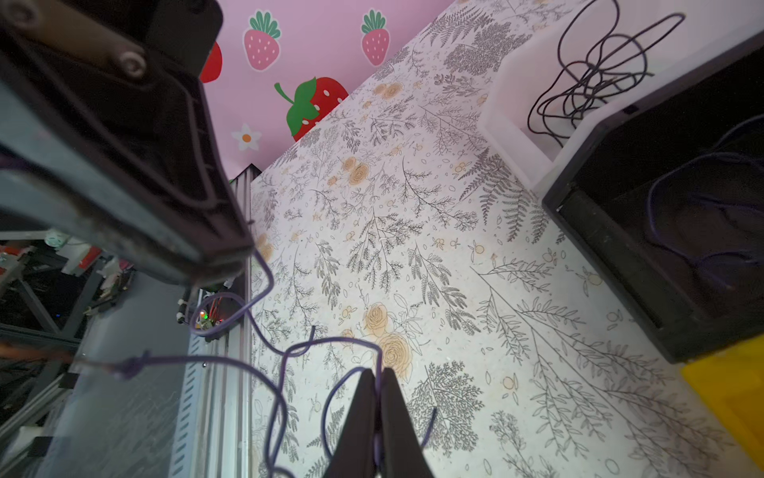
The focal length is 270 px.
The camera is 0.24 meters above the table.
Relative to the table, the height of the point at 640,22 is 0.04 meters.
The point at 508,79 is 0.06 meters above the table.
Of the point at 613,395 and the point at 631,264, the point at 631,264 is higher.
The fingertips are 0.15 meters off the table.
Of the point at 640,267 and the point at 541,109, the point at 541,109 is lower.
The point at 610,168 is 0.04 meters above the table.
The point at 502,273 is 0.00 meters above the table.
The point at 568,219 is 0.03 meters above the table.
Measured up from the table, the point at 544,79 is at 0.04 meters.
